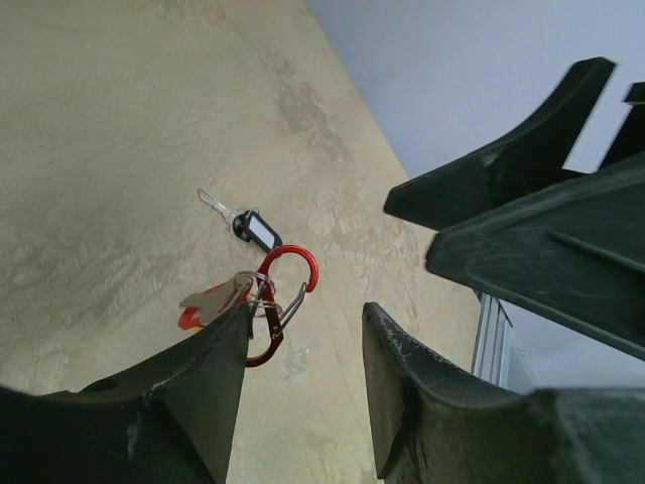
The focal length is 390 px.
Taking image rows numbered from the bottom, is the row of the red carabiner minus the row of the silver key @ <229, 216> negative or positive?
Answer:
negative
Scanning this photo from bottom to top, which of the red carabiner or the silver key @ <229, 216> do you reach last?
Answer:
the silver key
